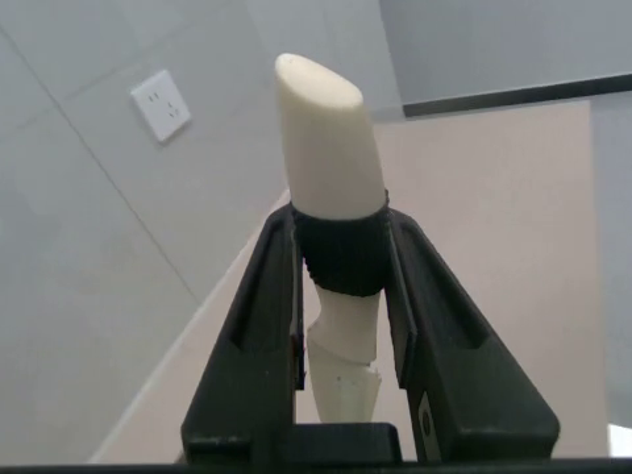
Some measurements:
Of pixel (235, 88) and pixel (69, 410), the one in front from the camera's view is pixel (69, 410).
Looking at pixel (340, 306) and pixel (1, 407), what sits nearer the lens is pixel (340, 306).
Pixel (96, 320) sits 22.7 in from the camera.
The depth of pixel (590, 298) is 20.2 in.
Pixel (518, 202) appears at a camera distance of 27.3 in.
